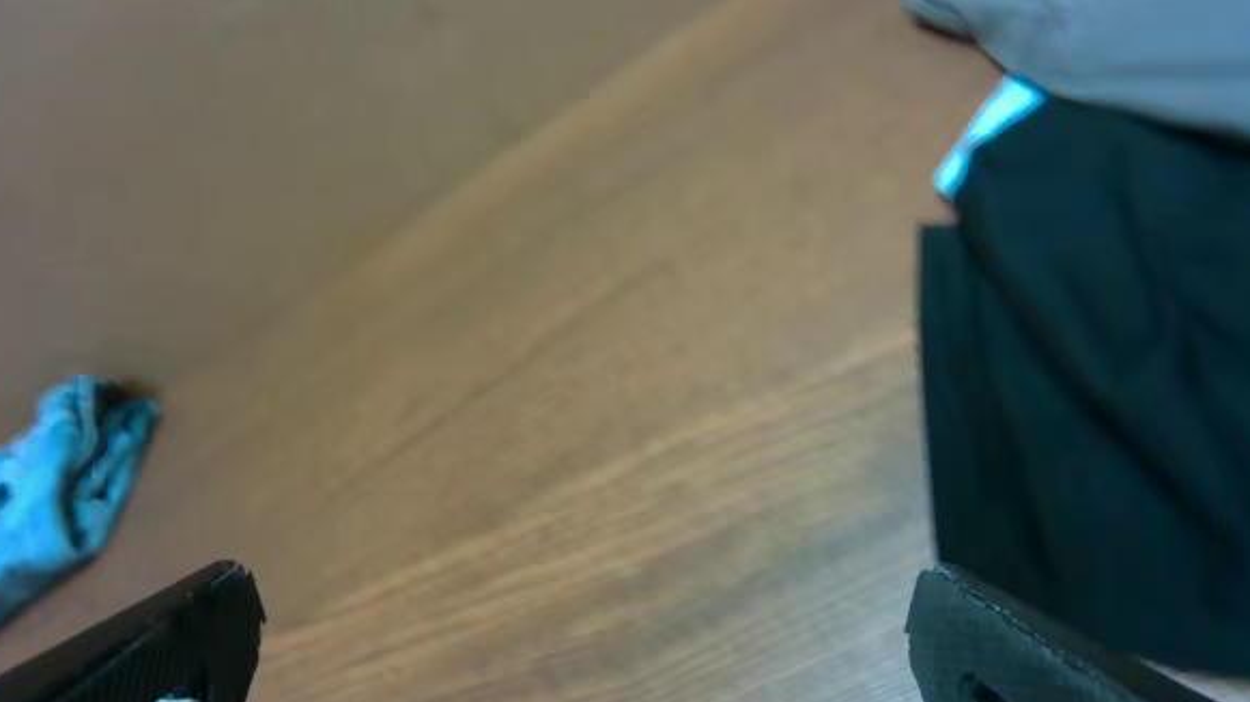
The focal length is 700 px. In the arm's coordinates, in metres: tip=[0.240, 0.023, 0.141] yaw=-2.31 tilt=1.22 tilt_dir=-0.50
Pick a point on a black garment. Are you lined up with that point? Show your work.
Black garment: at (1098, 276)
Spot straight below the gripper: below the picture
Offset right in the picture: about 0.105 m
Offset up in the picture: about 0.124 m
Picture right, in the arm's axes = (cos(yaw), sin(yaw)) = (cos(-2.31), sin(-2.31)) = (-0.674, -0.739)
Picture up, in the arm's axes = (-sin(yaw), cos(yaw)) = (0.739, -0.674)
Move = offset right * picture right + offset up * picture up = 0.105 * (-0.674, -0.739) + 0.124 * (0.739, -0.674) = (0.021, -0.161) m
Target = tip + move = (0.240, 0.023) + (0.021, -0.161) = (0.261, -0.138) m
Length of the move = sqrt(0.021^2 + (-0.161)^2) = 0.162 m
Lined up (within 0.02 m)? 0.162 >= 0.02, so no
